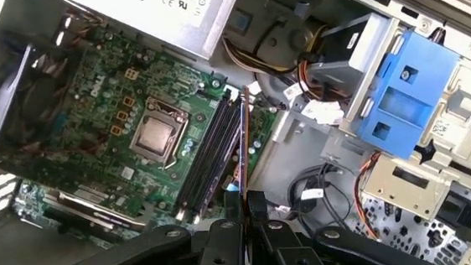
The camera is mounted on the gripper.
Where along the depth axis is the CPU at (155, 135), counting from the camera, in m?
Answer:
0.380 m, roughly.
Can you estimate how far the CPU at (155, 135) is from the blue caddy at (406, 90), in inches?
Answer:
Approximately 10.1 in.
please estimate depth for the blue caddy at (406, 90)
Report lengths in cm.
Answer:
Approximately 22.8 cm.
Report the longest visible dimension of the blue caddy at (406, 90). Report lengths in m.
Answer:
0.081 m.
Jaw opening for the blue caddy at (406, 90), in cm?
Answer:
roughly 4.6 cm
